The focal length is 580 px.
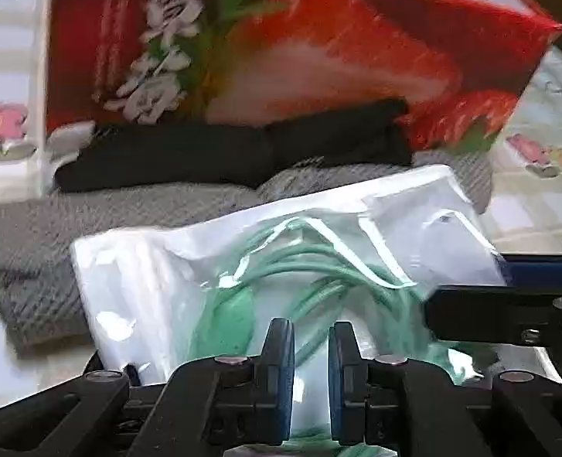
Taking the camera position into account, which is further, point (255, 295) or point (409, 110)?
point (409, 110)

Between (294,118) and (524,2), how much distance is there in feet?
0.62

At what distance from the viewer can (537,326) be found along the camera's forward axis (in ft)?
0.53

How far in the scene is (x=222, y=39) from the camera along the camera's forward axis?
286mm

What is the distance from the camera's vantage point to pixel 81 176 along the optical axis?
270 mm

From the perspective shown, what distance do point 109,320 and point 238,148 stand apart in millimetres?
149

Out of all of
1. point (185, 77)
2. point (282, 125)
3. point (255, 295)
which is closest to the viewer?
point (255, 295)

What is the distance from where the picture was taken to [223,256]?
0.634ft

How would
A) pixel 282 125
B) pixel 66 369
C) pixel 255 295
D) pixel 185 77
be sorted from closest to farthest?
1. pixel 255 295
2. pixel 66 369
3. pixel 185 77
4. pixel 282 125

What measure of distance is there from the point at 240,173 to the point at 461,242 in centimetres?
13.8

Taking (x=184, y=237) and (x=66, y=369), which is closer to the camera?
(x=184, y=237)

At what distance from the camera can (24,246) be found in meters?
0.23

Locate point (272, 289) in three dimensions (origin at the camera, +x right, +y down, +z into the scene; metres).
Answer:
(-0.003, 0.019, 0.179)

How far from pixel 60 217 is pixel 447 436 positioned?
0.21 m

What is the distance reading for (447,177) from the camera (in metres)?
0.21

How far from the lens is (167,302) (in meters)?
0.19

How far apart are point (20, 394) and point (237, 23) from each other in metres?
0.20

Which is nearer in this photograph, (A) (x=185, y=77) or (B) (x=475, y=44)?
(A) (x=185, y=77)

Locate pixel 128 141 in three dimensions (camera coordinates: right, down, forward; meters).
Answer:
(-0.081, -0.046, 0.297)

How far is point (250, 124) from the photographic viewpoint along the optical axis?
33.3cm

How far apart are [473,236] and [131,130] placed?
192 millimetres

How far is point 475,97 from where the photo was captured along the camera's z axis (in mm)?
361

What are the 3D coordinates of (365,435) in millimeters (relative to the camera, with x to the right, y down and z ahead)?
(16, 39, 104)
